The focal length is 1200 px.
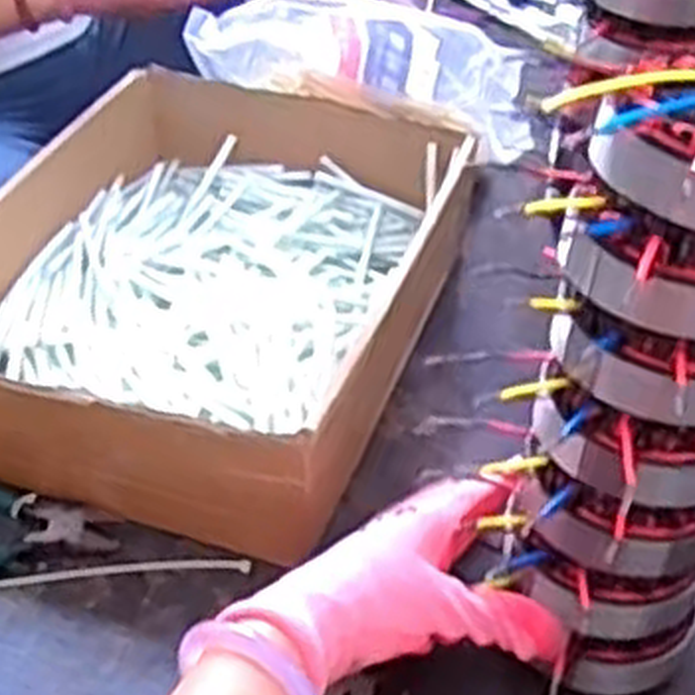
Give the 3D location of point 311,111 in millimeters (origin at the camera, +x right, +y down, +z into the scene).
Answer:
(-24, -155, 788)

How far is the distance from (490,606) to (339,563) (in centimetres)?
7.1

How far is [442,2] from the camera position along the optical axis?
1.099m

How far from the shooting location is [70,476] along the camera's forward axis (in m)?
0.606

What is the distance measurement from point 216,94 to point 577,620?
445 millimetres

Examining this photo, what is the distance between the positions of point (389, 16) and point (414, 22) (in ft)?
0.060

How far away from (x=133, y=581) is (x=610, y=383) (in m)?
0.264

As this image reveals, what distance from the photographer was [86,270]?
0.716 m

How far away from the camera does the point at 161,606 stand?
574 mm

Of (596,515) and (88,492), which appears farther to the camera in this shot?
(88,492)

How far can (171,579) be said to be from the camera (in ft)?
1.924

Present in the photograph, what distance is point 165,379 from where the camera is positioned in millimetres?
642

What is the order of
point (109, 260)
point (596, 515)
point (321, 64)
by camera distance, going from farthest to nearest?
point (321, 64) → point (109, 260) → point (596, 515)

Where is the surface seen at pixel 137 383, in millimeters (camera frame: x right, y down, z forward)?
(-112, 19, 638)

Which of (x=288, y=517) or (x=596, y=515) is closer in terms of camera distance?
(x=596, y=515)

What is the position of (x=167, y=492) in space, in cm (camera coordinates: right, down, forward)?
(-9.0, 7.2, 59.4)

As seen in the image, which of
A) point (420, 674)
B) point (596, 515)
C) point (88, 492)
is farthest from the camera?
point (88, 492)

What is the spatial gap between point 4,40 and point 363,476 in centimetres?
59.7

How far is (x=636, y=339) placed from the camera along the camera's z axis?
1.417 feet

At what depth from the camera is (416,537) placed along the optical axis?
20.16 inches

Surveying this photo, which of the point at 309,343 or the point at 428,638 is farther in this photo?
the point at 309,343

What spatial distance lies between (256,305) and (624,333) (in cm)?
30.0

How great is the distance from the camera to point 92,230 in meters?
0.740
